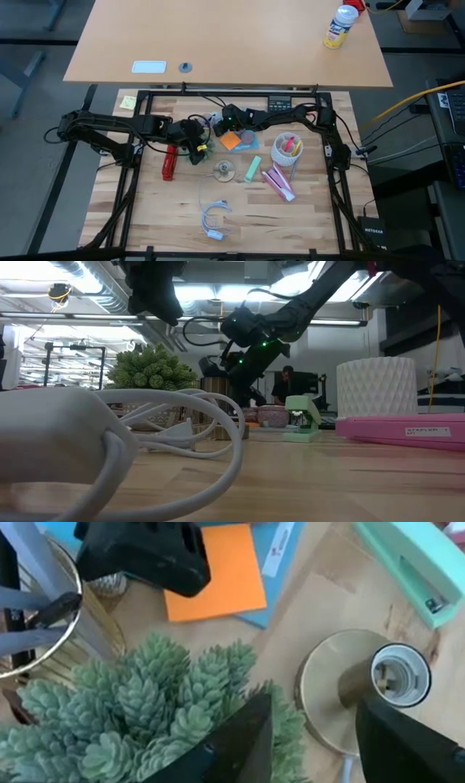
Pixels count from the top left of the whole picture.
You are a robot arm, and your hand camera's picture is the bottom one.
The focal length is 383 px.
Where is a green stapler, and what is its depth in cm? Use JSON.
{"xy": [419, 549], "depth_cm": 29.5}
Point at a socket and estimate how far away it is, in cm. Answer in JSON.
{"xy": [374, 681], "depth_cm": 23.1}
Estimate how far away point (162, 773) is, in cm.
6.3
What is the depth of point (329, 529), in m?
0.34
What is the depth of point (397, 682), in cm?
25.0
